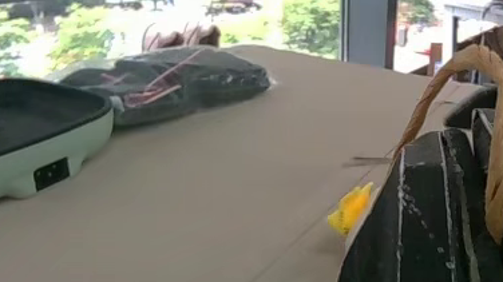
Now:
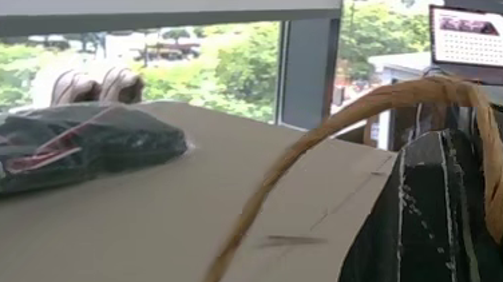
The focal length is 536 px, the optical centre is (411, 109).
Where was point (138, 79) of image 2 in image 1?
[214, 28]
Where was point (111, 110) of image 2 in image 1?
[202, 52]
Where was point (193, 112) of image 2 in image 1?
[270, 53]
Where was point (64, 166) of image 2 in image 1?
[170, 101]
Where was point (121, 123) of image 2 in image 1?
[211, 63]
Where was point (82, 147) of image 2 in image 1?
[182, 85]
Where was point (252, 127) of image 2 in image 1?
[325, 64]
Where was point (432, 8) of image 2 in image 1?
out of view
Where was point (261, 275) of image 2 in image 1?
[350, 189]
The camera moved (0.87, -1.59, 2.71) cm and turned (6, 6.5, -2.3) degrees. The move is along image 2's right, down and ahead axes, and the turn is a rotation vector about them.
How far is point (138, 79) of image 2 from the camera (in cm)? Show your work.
In image 1: (214, 28)
Lens distortion: small
Corrected for the turn = (214, 28) rotated by (-6, -6.5, 2.3) degrees = (147, 73)
Parallax in x = 147 - 138 = 9 px, too small to triangulate
Estimated depth ≈ 107.5 cm
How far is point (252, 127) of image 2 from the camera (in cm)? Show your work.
In image 1: (325, 64)
Lens distortion: small
Corrected for the turn = (325, 64) rotated by (-6, -6.5, 2.3) degrees = (262, 115)
Parallax in y = 115 - 127 = -12 px
Pixels from centre = 115 - 109 = 6 px
Depth = (focal length × move down - pixels from centre × move ahead) / parallax = (536 × (-1.59) - 6 × 2.71) / (-12) = (-852.24 - 16.26) / (-12) = -868.5 / (-12) = 72.4 cm
